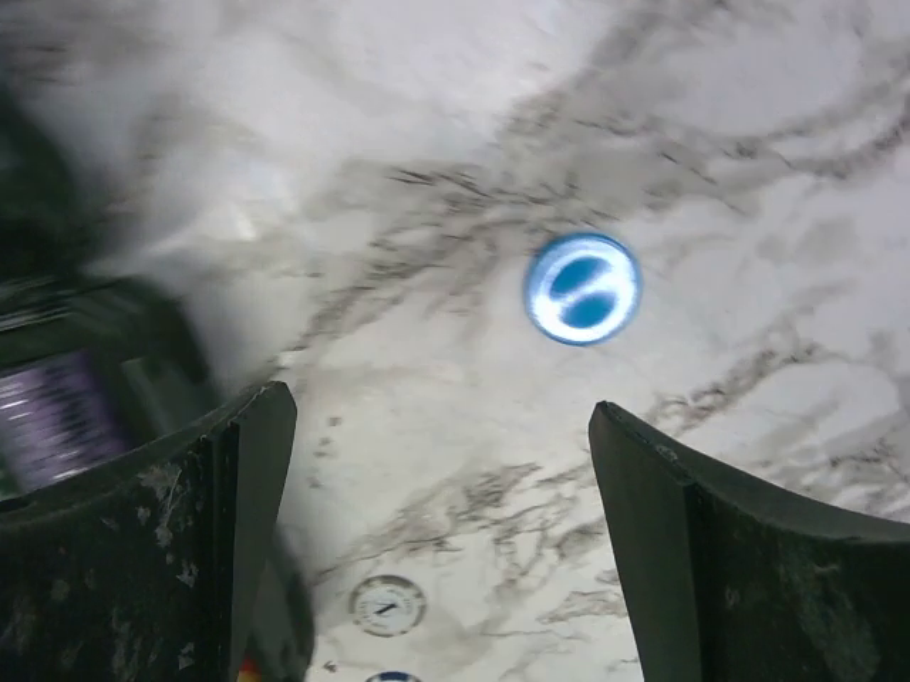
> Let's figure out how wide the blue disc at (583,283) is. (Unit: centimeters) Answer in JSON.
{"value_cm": 5.2}
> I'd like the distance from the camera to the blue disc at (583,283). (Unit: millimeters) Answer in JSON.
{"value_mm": 247}
